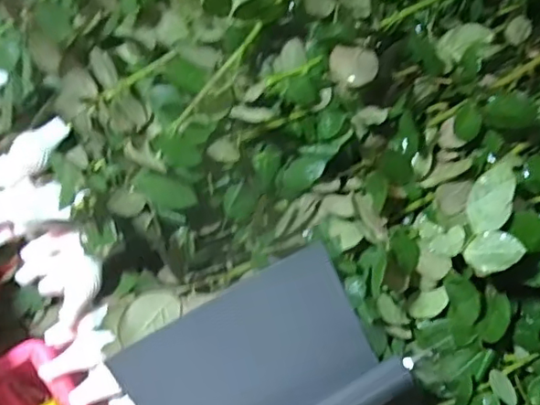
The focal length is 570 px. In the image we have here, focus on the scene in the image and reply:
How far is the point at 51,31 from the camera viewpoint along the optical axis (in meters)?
0.660

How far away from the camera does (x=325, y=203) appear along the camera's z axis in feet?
1.823

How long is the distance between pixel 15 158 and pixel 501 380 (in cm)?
52.4

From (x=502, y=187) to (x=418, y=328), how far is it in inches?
6.21

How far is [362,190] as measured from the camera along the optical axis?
1.885 ft

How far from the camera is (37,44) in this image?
562 mm

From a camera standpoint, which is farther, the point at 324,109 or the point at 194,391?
the point at 324,109

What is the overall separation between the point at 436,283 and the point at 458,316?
4.1cm

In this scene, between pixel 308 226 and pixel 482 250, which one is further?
pixel 308 226

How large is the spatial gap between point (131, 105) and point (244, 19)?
0.479 feet

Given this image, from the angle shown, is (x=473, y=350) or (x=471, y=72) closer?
(x=473, y=350)

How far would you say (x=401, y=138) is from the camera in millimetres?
577

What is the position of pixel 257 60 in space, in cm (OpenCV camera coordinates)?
(-1.1, -14.5, 61.5)

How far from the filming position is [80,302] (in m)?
0.570

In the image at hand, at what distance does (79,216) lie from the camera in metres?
0.558

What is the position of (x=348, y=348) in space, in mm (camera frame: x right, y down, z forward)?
(76, 142, 542)

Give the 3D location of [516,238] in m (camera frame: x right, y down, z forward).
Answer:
(0.217, 0.031, 0.487)

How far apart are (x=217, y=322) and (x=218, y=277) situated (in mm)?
55

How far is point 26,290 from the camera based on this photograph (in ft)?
2.191

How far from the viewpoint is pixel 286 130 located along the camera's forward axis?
0.598 meters

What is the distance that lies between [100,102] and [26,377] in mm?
275
